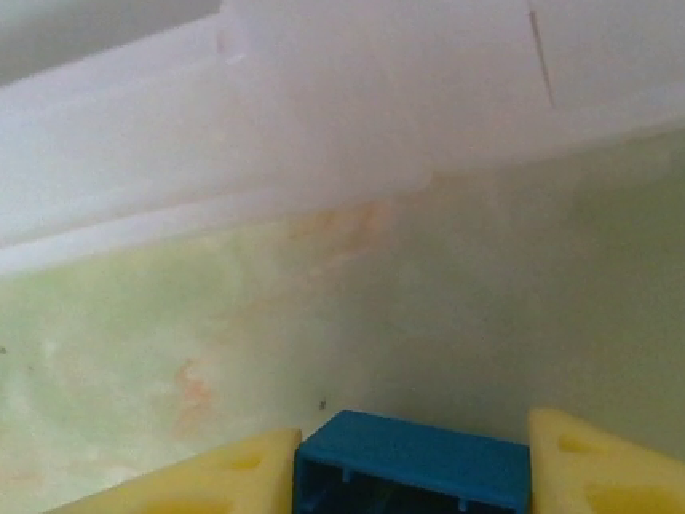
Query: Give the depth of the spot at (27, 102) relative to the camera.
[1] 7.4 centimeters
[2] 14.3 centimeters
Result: 1
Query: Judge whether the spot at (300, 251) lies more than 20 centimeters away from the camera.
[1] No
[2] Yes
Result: 1
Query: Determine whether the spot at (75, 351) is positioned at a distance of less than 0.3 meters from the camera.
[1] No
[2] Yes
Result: 2
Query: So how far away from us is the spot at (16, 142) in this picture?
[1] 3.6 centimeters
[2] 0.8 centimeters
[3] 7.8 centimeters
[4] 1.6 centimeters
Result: 3
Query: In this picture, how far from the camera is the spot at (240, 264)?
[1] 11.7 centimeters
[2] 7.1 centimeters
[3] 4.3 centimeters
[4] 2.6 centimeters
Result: 1
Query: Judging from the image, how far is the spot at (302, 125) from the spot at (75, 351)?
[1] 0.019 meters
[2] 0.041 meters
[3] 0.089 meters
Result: 3
